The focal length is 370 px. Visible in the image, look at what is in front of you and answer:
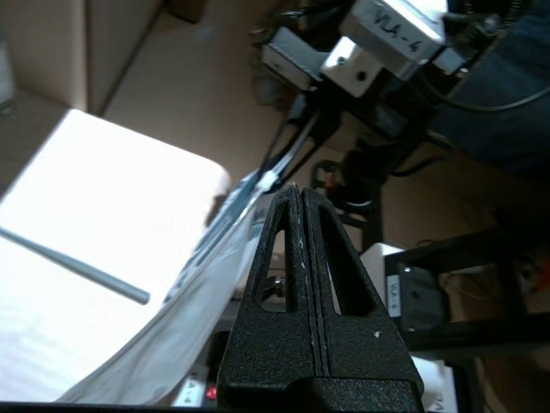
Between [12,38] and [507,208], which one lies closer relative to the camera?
[12,38]

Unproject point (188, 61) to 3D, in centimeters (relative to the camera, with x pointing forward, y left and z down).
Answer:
(153.2, 35.3, -59.6)

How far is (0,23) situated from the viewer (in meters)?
0.337

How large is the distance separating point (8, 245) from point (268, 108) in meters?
1.344

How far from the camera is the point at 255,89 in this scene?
63.58 inches

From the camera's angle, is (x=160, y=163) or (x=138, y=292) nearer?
(x=138, y=292)

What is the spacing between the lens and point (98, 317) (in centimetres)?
32.9

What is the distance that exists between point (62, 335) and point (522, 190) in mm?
2010

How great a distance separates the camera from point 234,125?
144.4 centimetres

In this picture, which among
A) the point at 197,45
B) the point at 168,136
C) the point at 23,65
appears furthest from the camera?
the point at 197,45

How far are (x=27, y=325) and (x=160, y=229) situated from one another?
0.148 meters

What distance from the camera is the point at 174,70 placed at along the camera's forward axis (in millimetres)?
1473

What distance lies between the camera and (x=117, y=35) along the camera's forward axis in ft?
3.832

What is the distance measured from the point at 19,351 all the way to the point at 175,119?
114.5 centimetres

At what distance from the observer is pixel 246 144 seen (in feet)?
4.652

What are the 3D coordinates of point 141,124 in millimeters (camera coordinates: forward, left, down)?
(1270, 454, -282)

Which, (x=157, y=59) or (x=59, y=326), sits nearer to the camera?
(x=59, y=326)

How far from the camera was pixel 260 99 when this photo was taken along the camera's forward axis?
5.194 feet

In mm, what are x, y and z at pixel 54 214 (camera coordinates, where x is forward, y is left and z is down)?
(370, 221, 8)

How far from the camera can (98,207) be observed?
39.3 cm

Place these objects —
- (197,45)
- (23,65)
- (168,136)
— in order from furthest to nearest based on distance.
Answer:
(197,45), (168,136), (23,65)

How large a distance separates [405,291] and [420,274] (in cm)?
2.4

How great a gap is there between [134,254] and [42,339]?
108mm
